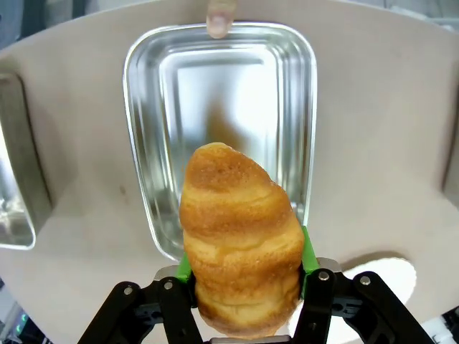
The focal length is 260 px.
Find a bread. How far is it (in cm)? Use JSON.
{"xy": [244, 239], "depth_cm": 10.2}
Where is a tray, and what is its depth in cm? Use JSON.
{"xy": [241, 89], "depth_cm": 21.2}
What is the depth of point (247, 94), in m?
0.21
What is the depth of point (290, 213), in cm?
11.3
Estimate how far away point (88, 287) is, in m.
0.31
